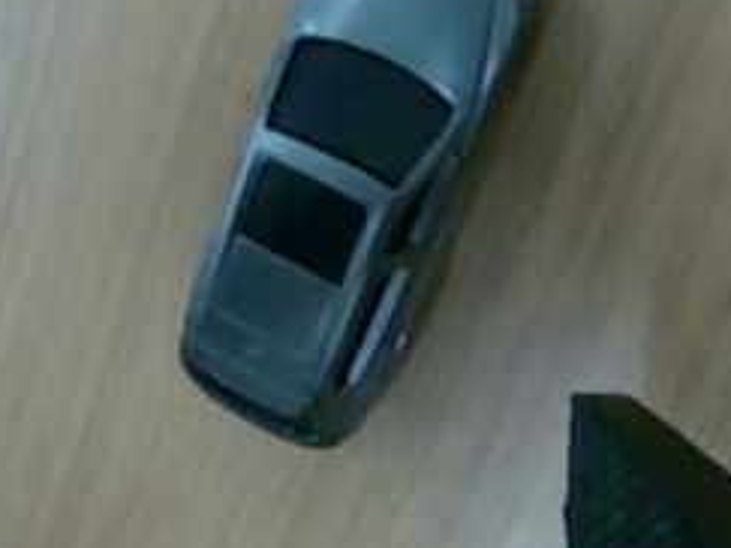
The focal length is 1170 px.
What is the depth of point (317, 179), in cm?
13.4
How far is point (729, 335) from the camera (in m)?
0.14
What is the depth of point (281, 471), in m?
0.16
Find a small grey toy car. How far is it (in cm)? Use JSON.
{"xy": [362, 164], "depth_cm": 13.2}
